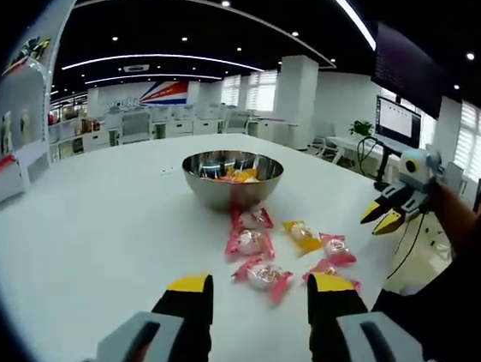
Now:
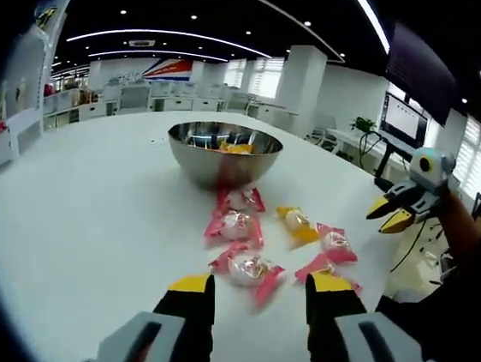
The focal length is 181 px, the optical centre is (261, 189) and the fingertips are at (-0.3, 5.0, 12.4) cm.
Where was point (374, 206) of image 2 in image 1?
[367, 211]
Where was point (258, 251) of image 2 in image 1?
[271, 261]
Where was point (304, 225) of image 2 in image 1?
[307, 236]
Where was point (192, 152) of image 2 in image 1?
[205, 183]
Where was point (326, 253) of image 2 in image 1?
[328, 258]
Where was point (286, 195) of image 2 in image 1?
[290, 210]
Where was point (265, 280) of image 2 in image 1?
[277, 283]
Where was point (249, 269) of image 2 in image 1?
[264, 276]
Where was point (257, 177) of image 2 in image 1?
[264, 198]
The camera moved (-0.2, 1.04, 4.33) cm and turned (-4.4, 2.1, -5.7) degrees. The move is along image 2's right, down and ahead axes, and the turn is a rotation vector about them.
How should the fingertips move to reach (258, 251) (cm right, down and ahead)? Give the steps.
Match in image 1: (271, 261)
Lens distortion: small
With the camera's turn undone = (271, 261) rotated by (4.4, -2.1, 5.7) degrees = (258, 246)
Shift in y = 246 - 251 = -5 px, too small to triangulate
Depth ≈ 20.9 cm
Right of the camera ≈ -0.3 cm
Down from the camera ≈ 7.4 cm
From the fingertips = (right, down, depth) - fingertips = (-0.3, 7.4, 20.9) - (-0.3, 5.0, 12.4) = (0.0, 2.4, 8.5) cm
If I closed now, would that point be between the fingertips? no
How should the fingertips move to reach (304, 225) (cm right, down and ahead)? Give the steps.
Match in image 1: (307, 236)
Lens distortion: small
With the camera's turn undone = (307, 236) rotated by (4.4, -2.1, 5.7) degrees = (295, 225)
Shift in x = 295 - 304 = -9 px, too small to triangulate
Depth ≈ 24.4 cm
Right of the camera ≈ 6.0 cm
Down from the camera ≈ 5.0 cm
From the fingertips = (right, down, depth) - fingertips = (6.0, 5.0, 24.4) - (-0.3, 5.0, 12.4) = (6.3, 0.0, 12.0) cm
If I closed now, would that point be between the fingertips? no
